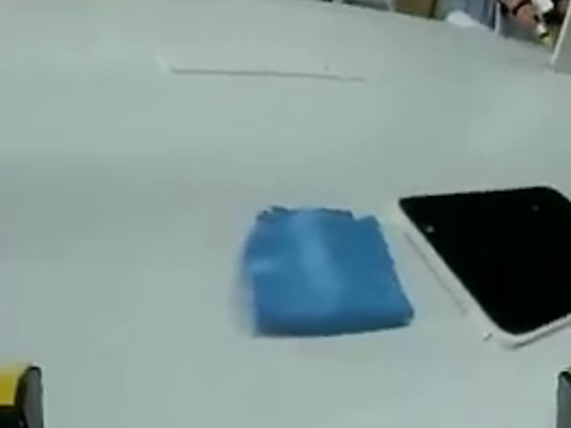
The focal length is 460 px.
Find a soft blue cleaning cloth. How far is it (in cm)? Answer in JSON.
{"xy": [318, 263], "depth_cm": 28.8}
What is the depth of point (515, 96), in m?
0.797
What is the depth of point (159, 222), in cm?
32.5
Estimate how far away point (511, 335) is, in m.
0.275
